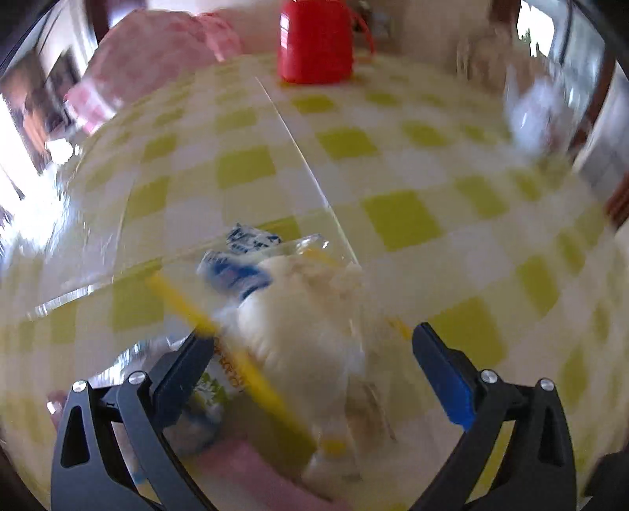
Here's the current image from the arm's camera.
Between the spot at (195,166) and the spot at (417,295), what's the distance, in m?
0.251
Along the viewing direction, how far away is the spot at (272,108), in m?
0.293
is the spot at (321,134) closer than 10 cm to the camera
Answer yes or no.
no
